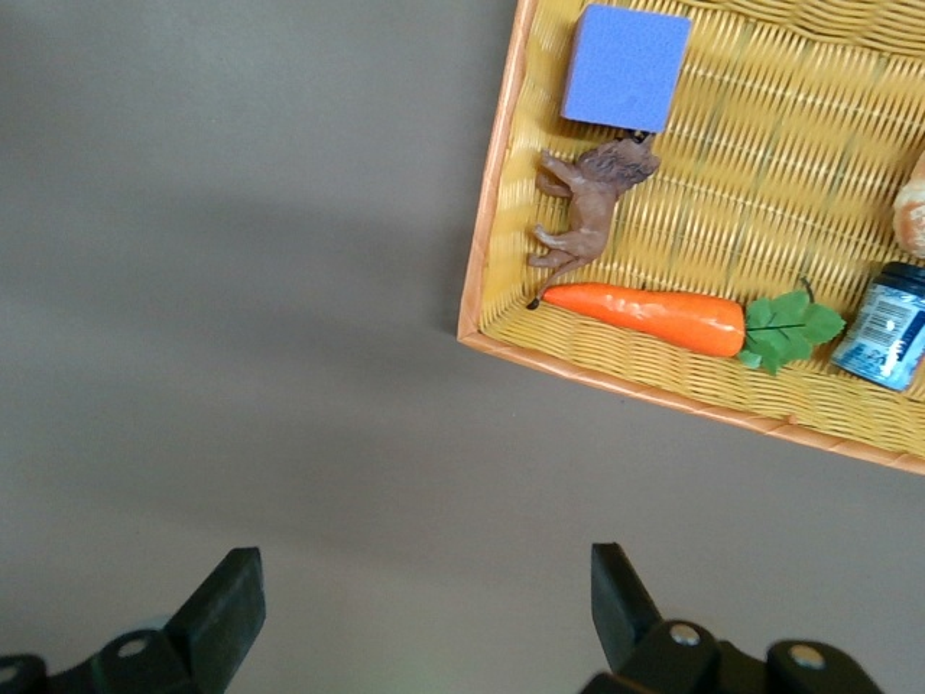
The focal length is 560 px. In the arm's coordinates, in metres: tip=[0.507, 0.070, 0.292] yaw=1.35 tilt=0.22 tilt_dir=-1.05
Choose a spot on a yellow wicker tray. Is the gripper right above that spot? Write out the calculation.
Yellow wicker tray: pixel (791, 143)
Spot straight below the gripper: (499, 351)
Gap right in the image ≈ 0.194 m
Gap up in the image ≈ 0.134 m
Image right, in the arm's axes = (cos(yaw), sin(yaw)) = (cos(1.35), sin(1.35)) = (0.219, 0.976)
Image up, in the arm's axes = (-sin(yaw), cos(yaw)) = (-0.976, 0.219)
Move = gap right · image right + gap up · image up = 0.194 · (0.219, 0.976) + 0.134 · (-0.976, 0.219) = (-0.088, 0.219) m
New position = tip + move = (0.507, 0.070) + (-0.088, 0.219) = (0.419, 0.289) m
Length of the move = √((-0.088)² + 0.219²) = 0.236 m
Lined up (within 0.02 m)? 0.236 ≥ 0.02, so no
